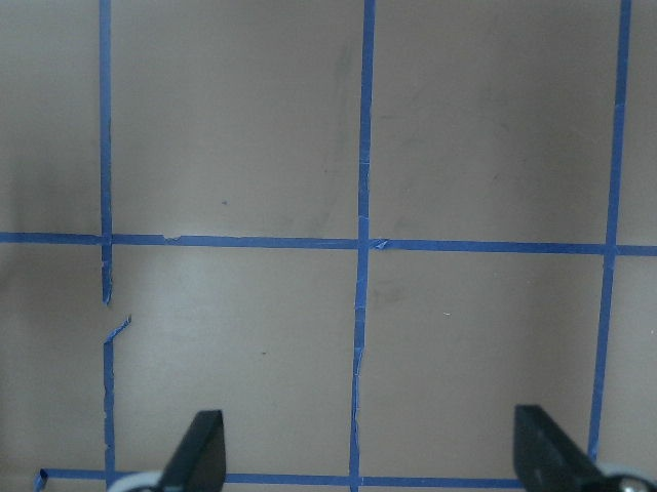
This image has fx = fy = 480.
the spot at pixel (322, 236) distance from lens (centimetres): 45
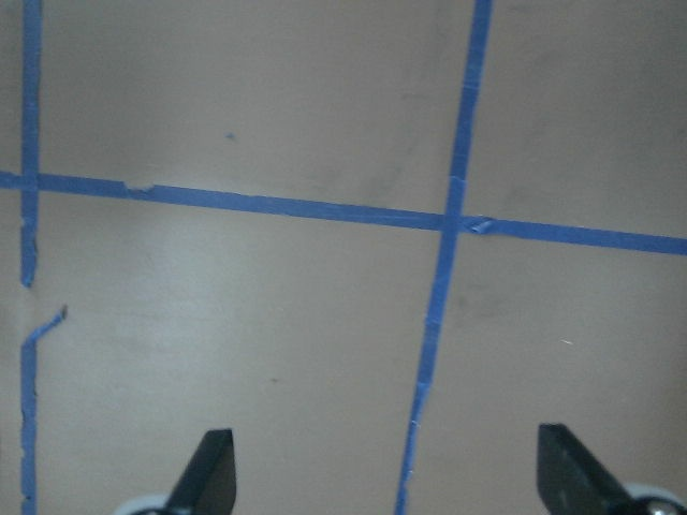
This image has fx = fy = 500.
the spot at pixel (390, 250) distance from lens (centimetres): 30
